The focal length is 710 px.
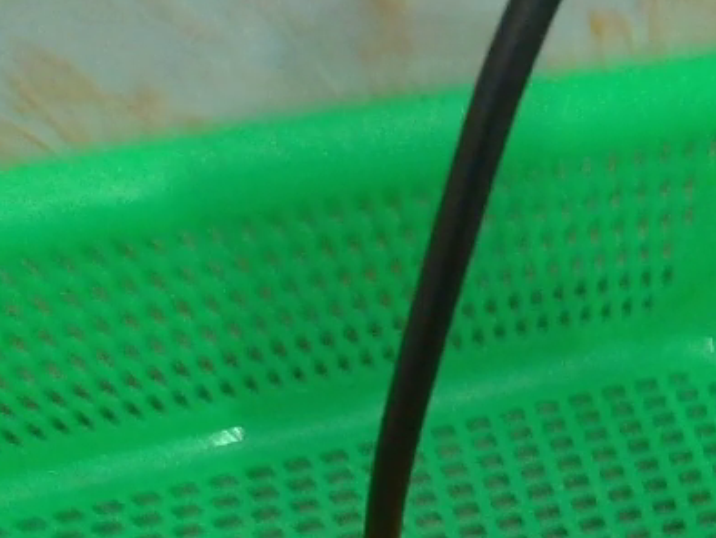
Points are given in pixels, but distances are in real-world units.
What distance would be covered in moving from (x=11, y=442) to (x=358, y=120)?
14.1 centimetres

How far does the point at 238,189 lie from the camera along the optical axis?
16.7 centimetres

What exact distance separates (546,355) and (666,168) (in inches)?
2.87

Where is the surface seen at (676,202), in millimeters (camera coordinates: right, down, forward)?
(90, -19, 196)

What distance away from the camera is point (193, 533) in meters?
0.207

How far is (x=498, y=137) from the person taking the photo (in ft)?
0.186

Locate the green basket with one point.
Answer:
(24,240)

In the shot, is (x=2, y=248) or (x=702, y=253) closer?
(x=2, y=248)

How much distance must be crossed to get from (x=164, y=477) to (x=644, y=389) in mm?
156

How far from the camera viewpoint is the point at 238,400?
21.9cm

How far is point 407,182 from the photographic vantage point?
17.5cm

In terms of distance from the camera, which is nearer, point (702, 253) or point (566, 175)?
point (566, 175)

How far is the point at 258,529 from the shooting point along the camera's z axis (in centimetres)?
20.7

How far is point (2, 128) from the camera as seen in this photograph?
0.161 metres

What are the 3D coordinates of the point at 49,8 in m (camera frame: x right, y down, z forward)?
(-0.058, -0.049, 0.142)

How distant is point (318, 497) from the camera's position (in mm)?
212

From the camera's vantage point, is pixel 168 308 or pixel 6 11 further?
pixel 168 308

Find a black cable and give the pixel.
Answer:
(442, 313)

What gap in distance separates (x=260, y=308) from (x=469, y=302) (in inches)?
2.46
